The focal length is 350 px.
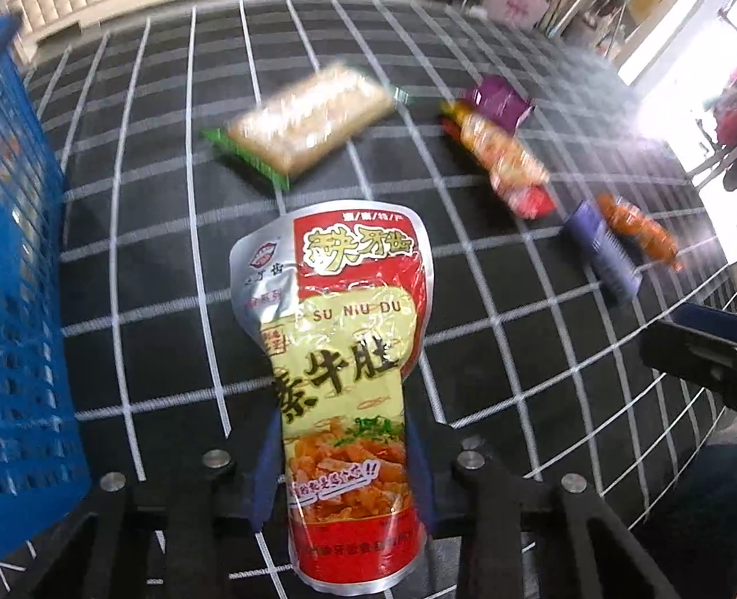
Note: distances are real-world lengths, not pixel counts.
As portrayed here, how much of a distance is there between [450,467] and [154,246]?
0.573 ft

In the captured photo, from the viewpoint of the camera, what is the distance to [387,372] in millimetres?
98

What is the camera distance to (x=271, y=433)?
85 millimetres

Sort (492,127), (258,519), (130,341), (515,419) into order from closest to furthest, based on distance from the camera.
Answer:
(258,519) → (130,341) → (515,419) → (492,127)

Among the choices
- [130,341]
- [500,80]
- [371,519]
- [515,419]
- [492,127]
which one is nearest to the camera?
[371,519]

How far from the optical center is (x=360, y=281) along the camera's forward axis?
0.109m

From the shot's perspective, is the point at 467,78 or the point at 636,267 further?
the point at 467,78

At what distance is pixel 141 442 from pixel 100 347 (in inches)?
2.09

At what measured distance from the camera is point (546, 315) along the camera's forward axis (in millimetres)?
201

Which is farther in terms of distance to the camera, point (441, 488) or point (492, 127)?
point (492, 127)

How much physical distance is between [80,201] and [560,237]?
326mm

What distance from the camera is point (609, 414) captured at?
19.0 centimetres

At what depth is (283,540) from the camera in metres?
0.132

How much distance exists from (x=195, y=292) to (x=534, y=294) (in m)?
0.195

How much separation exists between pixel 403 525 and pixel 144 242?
0.181m

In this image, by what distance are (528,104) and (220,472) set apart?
1.143ft

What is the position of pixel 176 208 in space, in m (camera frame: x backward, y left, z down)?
(-0.173, 0.107, -0.052)

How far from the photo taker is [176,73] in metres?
0.207

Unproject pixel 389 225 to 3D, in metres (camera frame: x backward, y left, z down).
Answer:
(-0.124, -0.008, -0.026)

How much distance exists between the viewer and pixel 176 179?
0.178m

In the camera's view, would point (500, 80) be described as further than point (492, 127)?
Yes

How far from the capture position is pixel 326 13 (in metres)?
0.269

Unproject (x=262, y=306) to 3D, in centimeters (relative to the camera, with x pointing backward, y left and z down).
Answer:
(-10.5, 3.3, 0.2)
